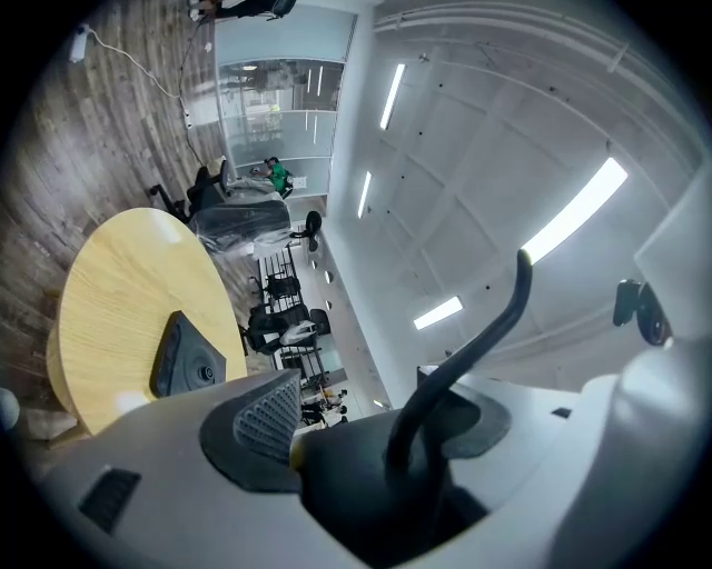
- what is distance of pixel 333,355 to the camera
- 5.976m
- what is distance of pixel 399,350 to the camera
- 4.395m
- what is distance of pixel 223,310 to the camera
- 0.530m
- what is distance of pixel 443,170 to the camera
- 2.854m
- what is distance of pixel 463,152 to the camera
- 2.318m
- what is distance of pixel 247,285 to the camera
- 3.536m
